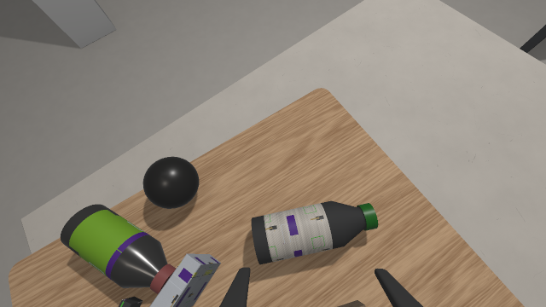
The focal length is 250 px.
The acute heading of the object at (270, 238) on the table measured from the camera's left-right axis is 11 deg.
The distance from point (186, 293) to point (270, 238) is 98 mm.
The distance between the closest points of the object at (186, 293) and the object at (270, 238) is 51 mm.
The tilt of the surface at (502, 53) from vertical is 90 deg.
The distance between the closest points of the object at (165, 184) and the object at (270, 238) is 81 mm.
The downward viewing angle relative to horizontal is 67 deg.
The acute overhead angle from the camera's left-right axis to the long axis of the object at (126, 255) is 28 deg.
